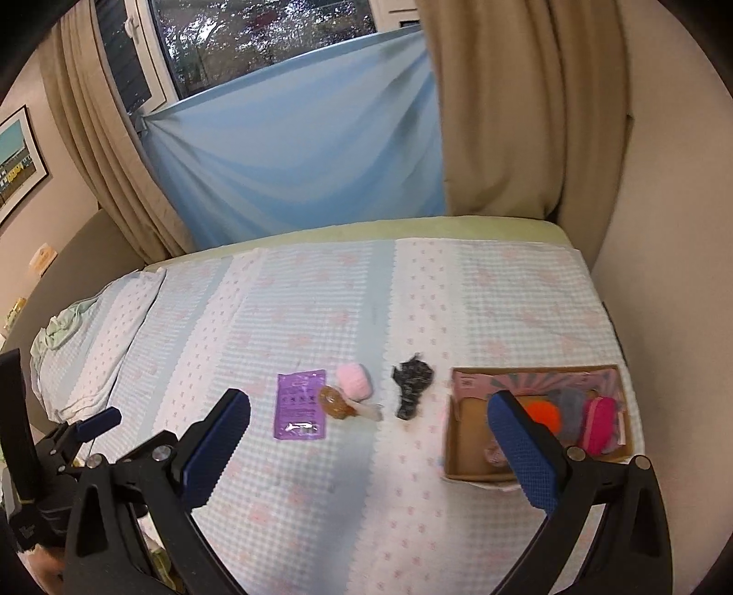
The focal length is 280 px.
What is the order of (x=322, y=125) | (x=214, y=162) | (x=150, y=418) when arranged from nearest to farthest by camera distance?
1. (x=150, y=418)
2. (x=322, y=125)
3. (x=214, y=162)

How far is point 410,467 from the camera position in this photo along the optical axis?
393mm

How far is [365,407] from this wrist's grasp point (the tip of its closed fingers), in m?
0.351

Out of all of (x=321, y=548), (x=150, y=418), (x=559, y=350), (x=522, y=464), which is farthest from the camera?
(x=150, y=418)

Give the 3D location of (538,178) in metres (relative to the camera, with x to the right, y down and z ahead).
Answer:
(0.458, -0.350, 0.583)

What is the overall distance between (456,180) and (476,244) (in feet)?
0.652

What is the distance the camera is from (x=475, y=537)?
291mm

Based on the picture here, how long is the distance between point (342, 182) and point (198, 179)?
0.602 metres

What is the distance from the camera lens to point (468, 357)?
488 mm

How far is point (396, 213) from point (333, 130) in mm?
375

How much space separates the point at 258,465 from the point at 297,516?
12.2cm

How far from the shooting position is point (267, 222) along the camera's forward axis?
1036mm

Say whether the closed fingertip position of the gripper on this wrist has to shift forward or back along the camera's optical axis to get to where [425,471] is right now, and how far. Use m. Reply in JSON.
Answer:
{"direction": "forward", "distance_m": 0.254}

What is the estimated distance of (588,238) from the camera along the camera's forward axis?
63.7cm

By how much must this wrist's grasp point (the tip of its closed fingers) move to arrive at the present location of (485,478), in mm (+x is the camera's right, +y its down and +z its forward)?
(150, 176, 157)

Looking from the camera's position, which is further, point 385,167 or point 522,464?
point 385,167

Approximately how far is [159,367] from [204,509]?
16.97 inches

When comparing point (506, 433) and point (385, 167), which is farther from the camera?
point (385, 167)

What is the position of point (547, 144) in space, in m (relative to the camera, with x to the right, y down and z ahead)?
(0.447, -0.411, 0.496)

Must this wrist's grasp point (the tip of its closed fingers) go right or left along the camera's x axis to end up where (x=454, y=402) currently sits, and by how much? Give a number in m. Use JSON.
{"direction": "right", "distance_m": 0.129}

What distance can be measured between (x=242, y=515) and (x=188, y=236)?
1.100m

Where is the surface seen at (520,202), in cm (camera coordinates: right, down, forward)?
(43.7, -30.7, 67.0)

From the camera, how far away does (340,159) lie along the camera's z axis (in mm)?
836

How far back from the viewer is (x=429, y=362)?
50.2 cm

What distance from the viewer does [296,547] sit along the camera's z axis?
0.327 metres

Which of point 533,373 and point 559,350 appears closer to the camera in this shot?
point 533,373

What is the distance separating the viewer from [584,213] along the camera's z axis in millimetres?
593
